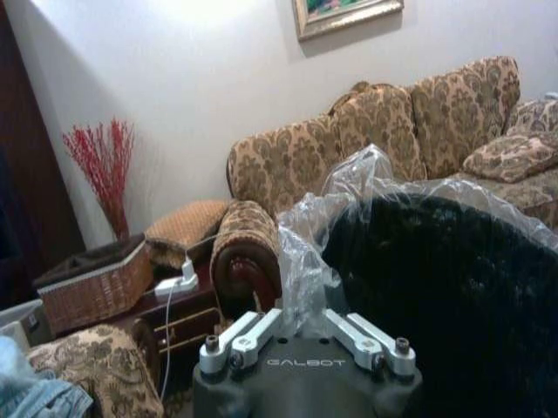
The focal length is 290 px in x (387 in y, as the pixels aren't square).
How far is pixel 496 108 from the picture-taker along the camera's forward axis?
1929 mm

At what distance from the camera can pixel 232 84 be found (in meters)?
2.060

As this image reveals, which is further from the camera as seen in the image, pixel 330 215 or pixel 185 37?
pixel 185 37

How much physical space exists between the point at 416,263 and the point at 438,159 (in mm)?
1923

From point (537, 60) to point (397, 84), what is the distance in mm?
1205

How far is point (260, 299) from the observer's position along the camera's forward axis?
134.2 centimetres

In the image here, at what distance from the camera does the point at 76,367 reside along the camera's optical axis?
745 millimetres

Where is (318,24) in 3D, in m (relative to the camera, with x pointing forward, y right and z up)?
(2.064, 0.266, 1.023)

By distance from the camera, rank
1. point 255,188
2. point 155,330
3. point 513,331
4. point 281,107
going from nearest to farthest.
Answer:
point 513,331, point 155,330, point 255,188, point 281,107

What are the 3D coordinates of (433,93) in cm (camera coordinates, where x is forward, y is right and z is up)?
(192.8, 103.8, 60.4)

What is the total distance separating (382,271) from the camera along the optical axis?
0.272m

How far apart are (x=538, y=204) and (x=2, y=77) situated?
117.47 inches

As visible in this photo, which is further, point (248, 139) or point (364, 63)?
point (364, 63)

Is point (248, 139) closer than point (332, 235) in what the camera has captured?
No

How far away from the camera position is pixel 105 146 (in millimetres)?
1941

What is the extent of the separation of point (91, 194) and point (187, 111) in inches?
32.99

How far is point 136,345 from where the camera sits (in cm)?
90.3

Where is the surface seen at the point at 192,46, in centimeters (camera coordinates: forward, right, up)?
(199.0, -63.5, 87.1)

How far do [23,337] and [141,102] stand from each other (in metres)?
1.248

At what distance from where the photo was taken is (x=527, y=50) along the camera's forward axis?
2275 millimetres

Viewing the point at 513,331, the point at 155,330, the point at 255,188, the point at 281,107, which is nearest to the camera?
the point at 513,331

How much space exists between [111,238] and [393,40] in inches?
94.75

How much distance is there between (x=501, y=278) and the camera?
23.5cm
